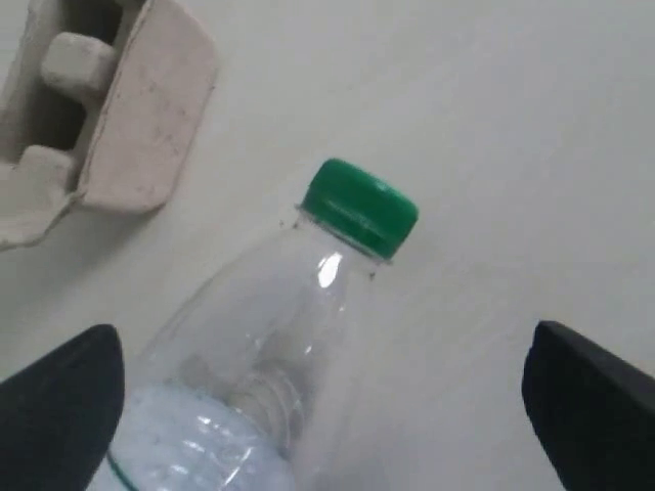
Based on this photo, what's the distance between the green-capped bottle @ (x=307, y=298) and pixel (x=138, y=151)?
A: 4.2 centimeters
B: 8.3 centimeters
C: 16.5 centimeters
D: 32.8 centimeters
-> B
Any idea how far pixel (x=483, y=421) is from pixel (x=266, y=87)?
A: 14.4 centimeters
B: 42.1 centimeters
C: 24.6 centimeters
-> A
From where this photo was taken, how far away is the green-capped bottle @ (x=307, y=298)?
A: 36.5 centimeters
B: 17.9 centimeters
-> B
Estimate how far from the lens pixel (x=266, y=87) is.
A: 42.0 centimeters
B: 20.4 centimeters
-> B
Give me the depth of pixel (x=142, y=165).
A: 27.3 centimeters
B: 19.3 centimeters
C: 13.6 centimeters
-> B
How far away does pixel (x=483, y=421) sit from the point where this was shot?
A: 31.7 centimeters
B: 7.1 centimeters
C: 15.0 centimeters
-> C
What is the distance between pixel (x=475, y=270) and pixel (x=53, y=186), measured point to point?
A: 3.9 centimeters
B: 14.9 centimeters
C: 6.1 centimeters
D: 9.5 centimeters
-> B
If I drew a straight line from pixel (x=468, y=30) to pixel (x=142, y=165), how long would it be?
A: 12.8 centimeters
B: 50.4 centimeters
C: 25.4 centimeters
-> A
